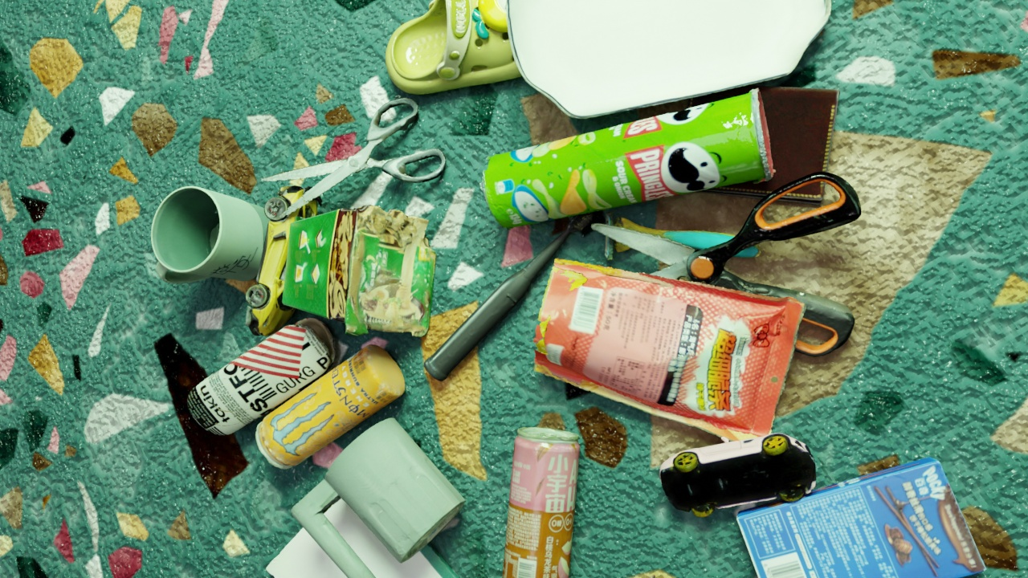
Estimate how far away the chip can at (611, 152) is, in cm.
62.1
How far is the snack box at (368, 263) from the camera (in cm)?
69.6
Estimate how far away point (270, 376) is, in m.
0.715
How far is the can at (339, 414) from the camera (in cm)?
71.3
